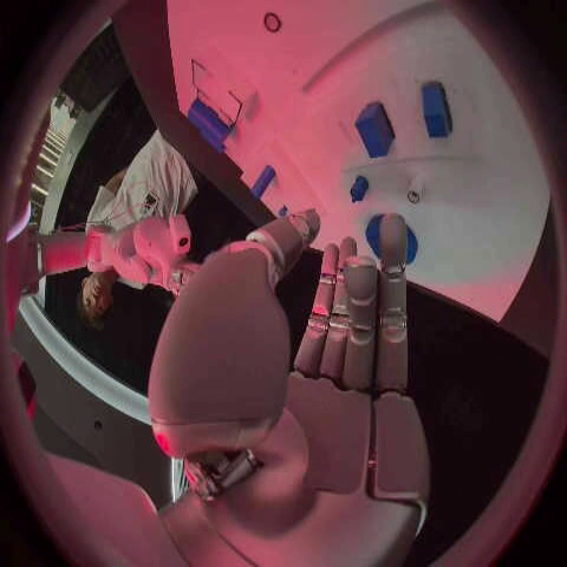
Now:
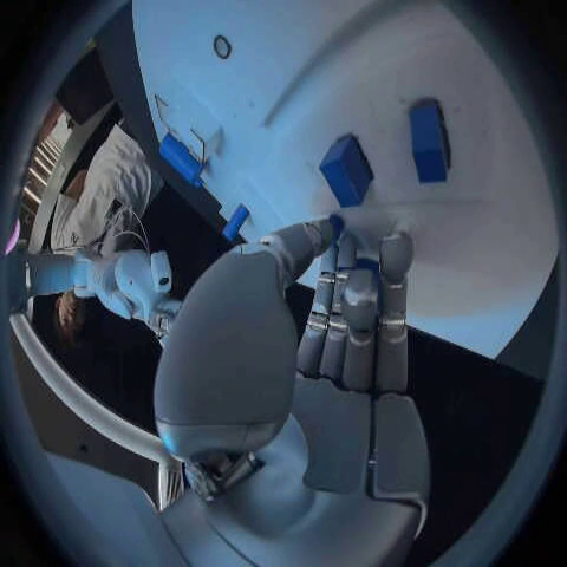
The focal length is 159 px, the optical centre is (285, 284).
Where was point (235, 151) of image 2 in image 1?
[268, 115]
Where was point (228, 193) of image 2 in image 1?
[254, 156]
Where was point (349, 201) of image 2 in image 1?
[376, 152]
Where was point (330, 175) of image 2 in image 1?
[361, 131]
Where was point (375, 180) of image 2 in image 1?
[396, 139]
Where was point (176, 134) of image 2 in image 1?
[207, 98]
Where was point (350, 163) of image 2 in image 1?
[378, 123]
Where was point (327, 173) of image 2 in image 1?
[359, 129]
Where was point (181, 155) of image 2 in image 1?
[210, 119]
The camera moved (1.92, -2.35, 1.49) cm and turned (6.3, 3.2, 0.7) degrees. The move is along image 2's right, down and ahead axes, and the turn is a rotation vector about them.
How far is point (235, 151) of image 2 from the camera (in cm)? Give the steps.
In image 1: (268, 115)
Lens distortion: too large to triangulate
Depth by eye ≈ 11.9 cm
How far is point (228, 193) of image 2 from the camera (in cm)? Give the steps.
In image 1: (254, 156)
Lens distortion: too large to triangulate
Depth by eye ≈ 19.3 cm
